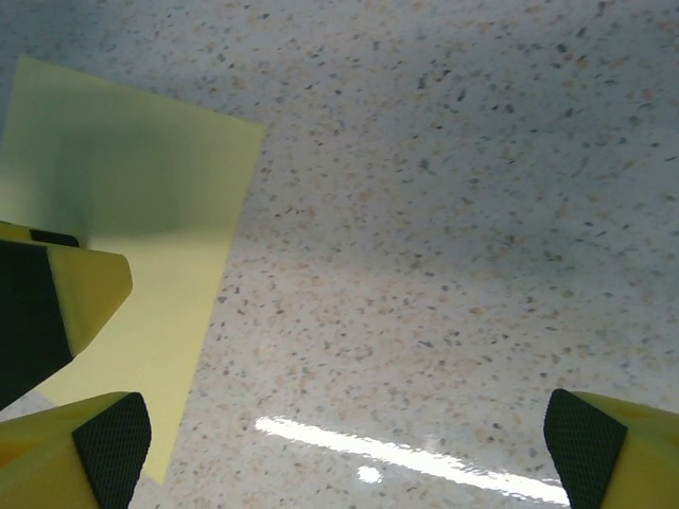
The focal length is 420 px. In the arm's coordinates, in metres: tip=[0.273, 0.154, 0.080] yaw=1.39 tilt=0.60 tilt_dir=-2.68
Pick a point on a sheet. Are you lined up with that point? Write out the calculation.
Sheet: pixel (133, 180)
Spot straight below the gripper: (418, 349)
Gap right in the image ~ -0.151 m
Gap up in the image ~ 0.078 m
Image right, in the arm's axes = (cos(yaw), sin(yaw)) = (cos(1.39), sin(1.39)) = (0.180, 0.984)
Image up, in the arm's axes = (-sin(yaw), cos(yaw)) = (-0.984, 0.180)
Move = gap right * image right + gap up * image up = -0.151 * (0.180, 0.984) + 0.078 * (-0.984, 0.180) = (-0.104, -0.135) m
Target = tip + move = (0.273, 0.154) + (-0.104, -0.135) = (0.169, 0.019) m
Distance to move = sqrt((-0.104)**2 + (-0.135)**2) = 0.170 m
Lined up (within 0.02 m)? 0.170 >= 0.02, so no
